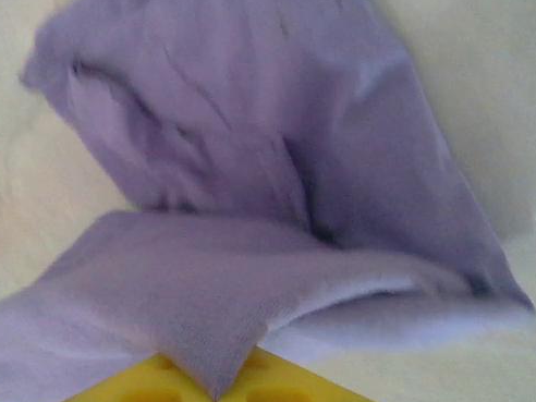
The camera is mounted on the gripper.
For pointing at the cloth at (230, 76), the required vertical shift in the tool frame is up.
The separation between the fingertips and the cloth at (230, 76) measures 16.8 centimetres.
